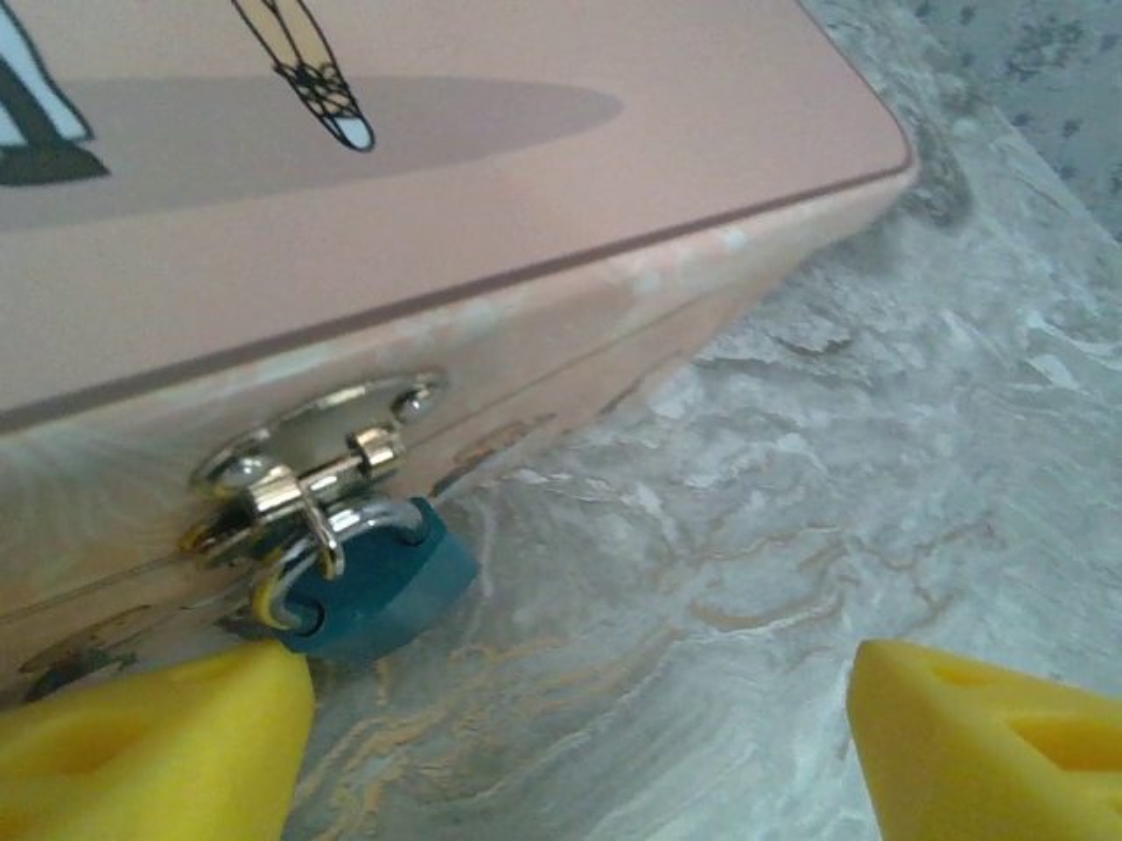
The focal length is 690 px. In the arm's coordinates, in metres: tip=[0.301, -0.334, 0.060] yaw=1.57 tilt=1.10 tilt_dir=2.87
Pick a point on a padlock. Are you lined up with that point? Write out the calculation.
Padlock: pixel (390, 587)
Going straight down, the gripper lands at: (470, 729)
Gap right in the image: about -0.026 m
Gap up in the image: about 0.011 m
Image right, in the arm's axes = (cos(yaw), sin(yaw)) = (cos(1.57), sin(1.57)) = (0.001, 1.000)
Image up, in the arm's axes = (-sin(yaw), cos(yaw)) = (-1.000, 0.001)
Move = gap right * image right + gap up * image up = -0.026 * (0.001, 1.000) + 0.011 * (-1.000, 0.001) = (-0.011, -0.026) m
Target = tip + move = (0.301, -0.334) + (-0.011, -0.026) = (0.290, -0.360) m
Length of the move = sqrt((-0.011)^2 + (-0.026)^2) = 0.028 m
Lined up (within 0.02 m)? 0.028 >= 0.02, so no
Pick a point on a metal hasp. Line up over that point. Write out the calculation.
Metal hasp: pixel (318, 459)
Going straight down, the gripper lands at: (470, 729)
Gap right in the image: about -0.041 m
Gap up in the image: about 0.013 m
Image right, in the arm's axes = (cos(yaw), sin(yaw)) = (cos(1.57), sin(1.57)) = (0.001, 1.000)
Image up, in the arm's axes = (-sin(yaw), cos(yaw)) = (-1.000, 0.001)
Move = gap right * image right + gap up * image up = -0.041 * (0.001, 1.000) + 0.013 * (-1.000, 0.001) = (-0.013, -0.041) m
Target = tip + move = (0.301, -0.334) + (-0.013, -0.041) = (0.288, -0.375) m
Length of the move = sqrt((-0.013)^2 + (-0.041)^2) = 0.043 m
Lined up before the move (within 0.02 m)? 0.043 >= 0.02, so no
